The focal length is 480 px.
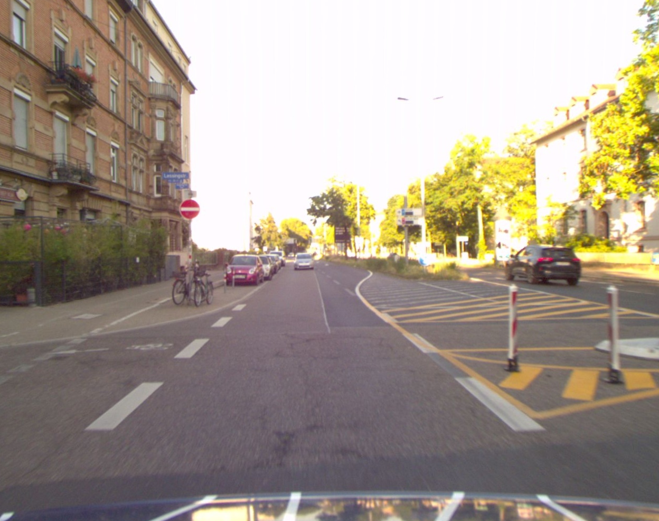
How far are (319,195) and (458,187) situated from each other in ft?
72.0

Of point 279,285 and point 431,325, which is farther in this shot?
point 279,285

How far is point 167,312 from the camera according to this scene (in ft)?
43.3

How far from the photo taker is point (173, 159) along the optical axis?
32006 millimetres

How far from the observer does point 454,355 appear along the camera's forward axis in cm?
813

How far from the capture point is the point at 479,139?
80272 millimetres

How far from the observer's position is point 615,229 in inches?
1651

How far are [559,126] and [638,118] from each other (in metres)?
27.6

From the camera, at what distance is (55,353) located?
8058 mm

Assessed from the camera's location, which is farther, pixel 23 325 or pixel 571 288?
pixel 571 288

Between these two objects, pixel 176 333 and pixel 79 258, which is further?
pixel 79 258

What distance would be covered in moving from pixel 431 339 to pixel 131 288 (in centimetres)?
1384

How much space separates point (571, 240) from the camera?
42454mm

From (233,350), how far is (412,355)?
3.03 metres

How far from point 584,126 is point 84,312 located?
48113 millimetres

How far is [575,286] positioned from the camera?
1852cm

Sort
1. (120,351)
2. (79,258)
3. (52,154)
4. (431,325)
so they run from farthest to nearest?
(52,154), (79,258), (431,325), (120,351)

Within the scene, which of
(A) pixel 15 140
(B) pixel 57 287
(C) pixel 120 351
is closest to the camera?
(C) pixel 120 351

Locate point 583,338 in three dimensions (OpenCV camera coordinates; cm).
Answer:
(478, 147, 953)

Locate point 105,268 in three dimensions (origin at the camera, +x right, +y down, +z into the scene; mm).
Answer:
(-8024, 300, 16583)

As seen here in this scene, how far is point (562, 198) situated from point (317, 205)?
27032 millimetres

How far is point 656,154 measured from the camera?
103 feet

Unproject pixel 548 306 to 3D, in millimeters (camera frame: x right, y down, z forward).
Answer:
(6278, 1332, 14449)
